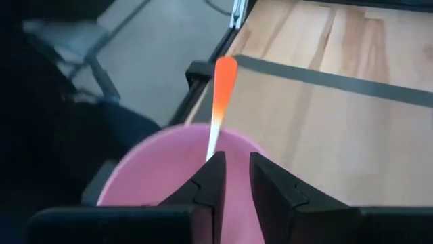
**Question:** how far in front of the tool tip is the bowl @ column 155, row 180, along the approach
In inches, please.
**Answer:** 3.4in

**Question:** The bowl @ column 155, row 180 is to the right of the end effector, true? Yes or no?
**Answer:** No

